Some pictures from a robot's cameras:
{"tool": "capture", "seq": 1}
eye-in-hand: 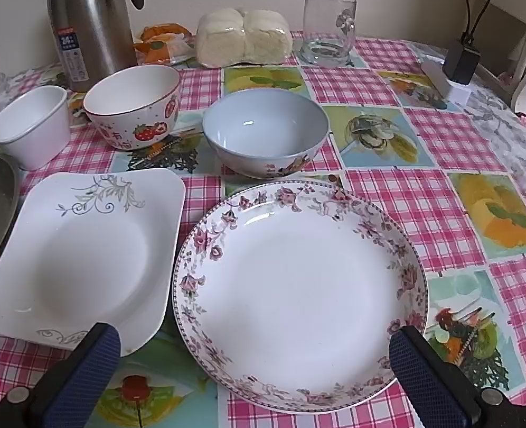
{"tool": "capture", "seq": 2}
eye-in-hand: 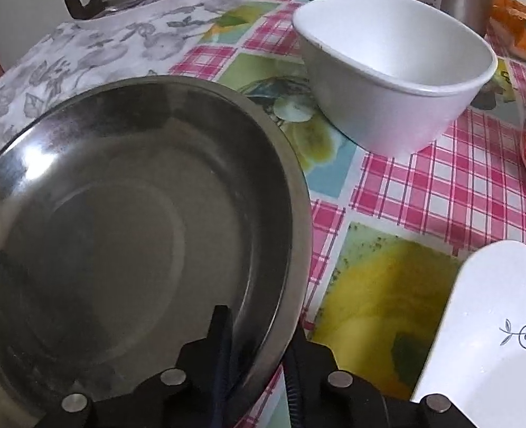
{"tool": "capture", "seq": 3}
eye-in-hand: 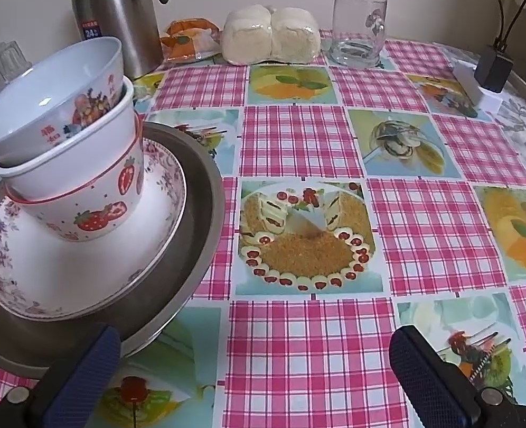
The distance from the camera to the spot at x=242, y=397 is 18.5 centimeters.
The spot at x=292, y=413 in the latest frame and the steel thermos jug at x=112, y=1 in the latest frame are 52.4 centimeters apart.
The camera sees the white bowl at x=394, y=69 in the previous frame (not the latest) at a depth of 21.0 centimeters.
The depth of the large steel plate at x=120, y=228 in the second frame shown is 16.1 centimeters.
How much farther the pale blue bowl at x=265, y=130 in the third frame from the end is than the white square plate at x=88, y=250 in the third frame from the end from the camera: 7.6 centimeters.
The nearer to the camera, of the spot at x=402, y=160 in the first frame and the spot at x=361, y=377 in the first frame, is the spot at x=361, y=377 in the first frame.
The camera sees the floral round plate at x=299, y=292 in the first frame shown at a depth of 23.3 centimeters.
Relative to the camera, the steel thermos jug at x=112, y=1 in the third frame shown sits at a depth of 35.7 centimeters.
